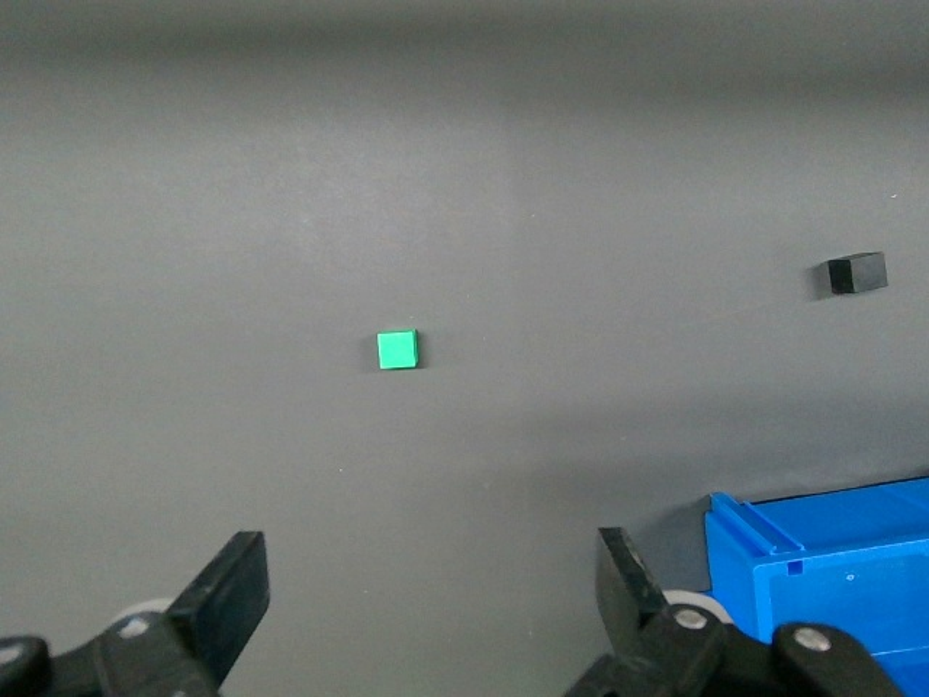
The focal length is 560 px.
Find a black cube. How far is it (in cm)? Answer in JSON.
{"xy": [855, 275], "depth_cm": 57.9}
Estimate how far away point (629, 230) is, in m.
0.59
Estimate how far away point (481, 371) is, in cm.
60.4
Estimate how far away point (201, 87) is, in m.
0.56
